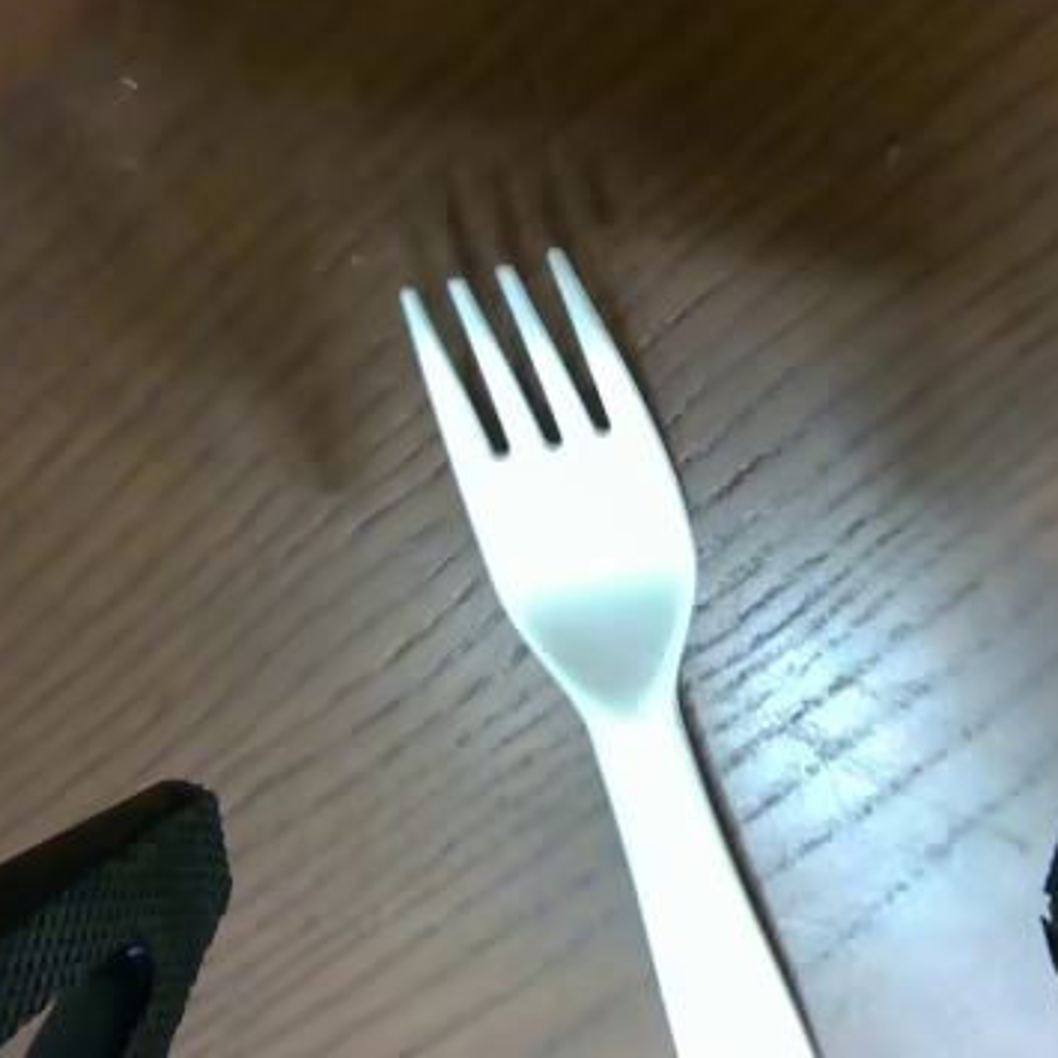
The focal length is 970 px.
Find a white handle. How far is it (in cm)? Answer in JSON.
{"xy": [719, 982], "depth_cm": 15.0}
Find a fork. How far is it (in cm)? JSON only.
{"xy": [573, 502], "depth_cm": 11.7}
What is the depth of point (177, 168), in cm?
10.5
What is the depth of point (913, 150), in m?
0.102
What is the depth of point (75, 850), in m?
0.079
